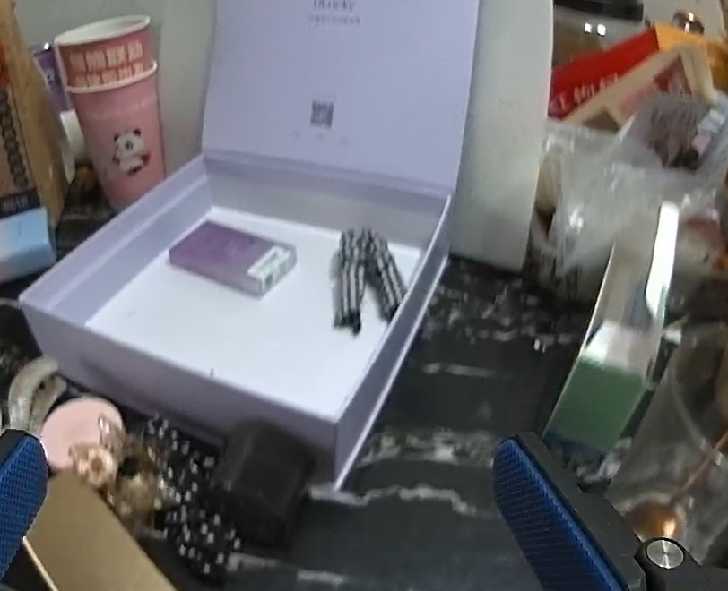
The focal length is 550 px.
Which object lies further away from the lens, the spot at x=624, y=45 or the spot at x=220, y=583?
spot at x=624, y=45
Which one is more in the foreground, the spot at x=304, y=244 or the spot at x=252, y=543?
spot at x=252, y=543
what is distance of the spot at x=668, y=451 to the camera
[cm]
19.4
